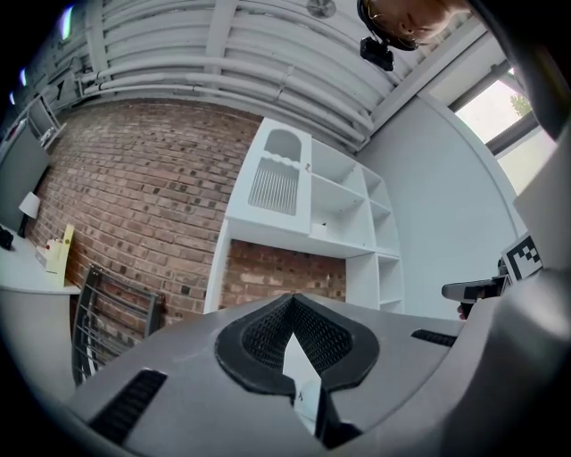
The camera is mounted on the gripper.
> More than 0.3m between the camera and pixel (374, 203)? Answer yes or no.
yes
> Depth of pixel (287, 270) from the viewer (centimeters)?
74.2cm
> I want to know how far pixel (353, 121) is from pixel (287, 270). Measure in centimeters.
185.5cm
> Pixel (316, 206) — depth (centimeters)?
86.5cm
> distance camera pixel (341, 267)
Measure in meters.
0.891m
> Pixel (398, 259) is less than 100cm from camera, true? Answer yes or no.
yes
